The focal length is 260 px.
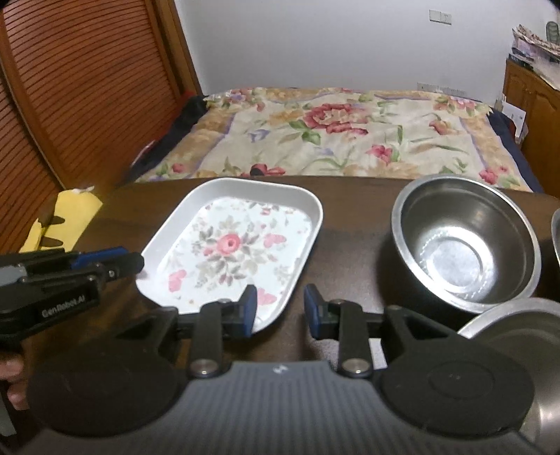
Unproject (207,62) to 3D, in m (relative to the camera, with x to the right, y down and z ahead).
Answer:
(-0.613, -1.364, 1.710)

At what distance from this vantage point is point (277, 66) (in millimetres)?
1657

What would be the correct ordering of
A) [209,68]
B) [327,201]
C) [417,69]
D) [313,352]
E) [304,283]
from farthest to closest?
1. [209,68]
2. [417,69]
3. [327,201]
4. [304,283]
5. [313,352]

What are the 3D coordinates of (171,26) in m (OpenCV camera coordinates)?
(-0.824, -1.520, 1.332)

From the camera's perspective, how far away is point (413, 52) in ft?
4.296

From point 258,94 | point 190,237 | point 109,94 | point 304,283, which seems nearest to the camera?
point 304,283

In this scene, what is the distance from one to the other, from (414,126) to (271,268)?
2.929 feet

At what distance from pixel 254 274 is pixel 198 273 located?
0.152 feet

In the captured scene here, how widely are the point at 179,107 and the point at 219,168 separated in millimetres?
523

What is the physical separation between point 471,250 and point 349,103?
1002 millimetres

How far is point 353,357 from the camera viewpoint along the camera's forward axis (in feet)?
0.199

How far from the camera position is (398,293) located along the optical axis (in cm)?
17.4

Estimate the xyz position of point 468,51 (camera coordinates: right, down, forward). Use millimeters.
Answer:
(1310, -1269, 1121)

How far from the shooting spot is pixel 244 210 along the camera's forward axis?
0.249m

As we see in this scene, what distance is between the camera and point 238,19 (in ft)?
4.563

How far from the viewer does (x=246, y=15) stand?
1.360 metres

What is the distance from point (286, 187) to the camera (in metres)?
0.237

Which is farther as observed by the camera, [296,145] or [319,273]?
[296,145]

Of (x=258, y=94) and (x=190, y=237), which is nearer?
(x=190, y=237)

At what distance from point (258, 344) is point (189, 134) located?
0.955 m

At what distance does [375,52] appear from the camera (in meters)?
1.400

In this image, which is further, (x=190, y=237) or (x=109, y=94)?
(x=109, y=94)

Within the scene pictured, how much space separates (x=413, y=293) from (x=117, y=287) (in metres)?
0.271
